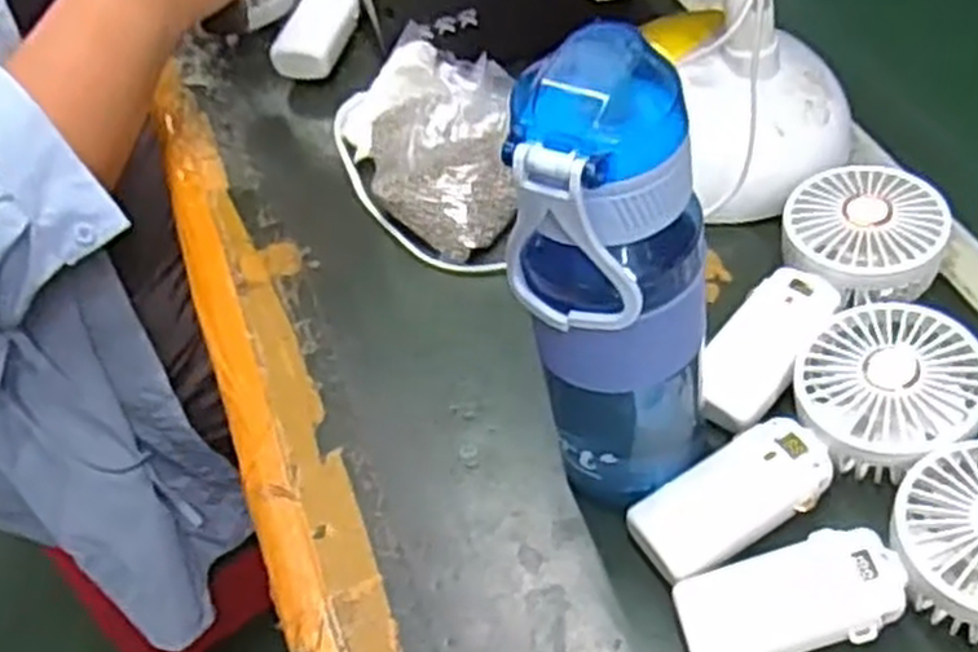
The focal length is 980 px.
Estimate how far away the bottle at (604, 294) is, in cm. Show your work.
Opposite edges: (594, 21), (619, 505)
Real size ≈ 20.2 cm
Size in the image = √((619 - 594)² + (505 - 21)²) = 485 px
Distance from the camera = focal length · real size / size in the image = 980 · 20.2 / 485 = 40.8 cm
